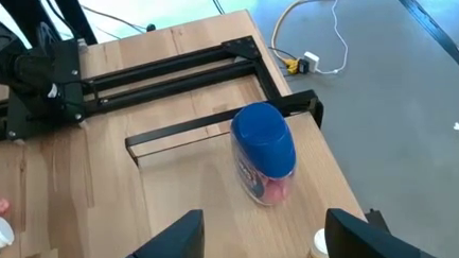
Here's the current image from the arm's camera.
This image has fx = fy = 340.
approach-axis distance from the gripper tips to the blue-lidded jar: 5.9 in
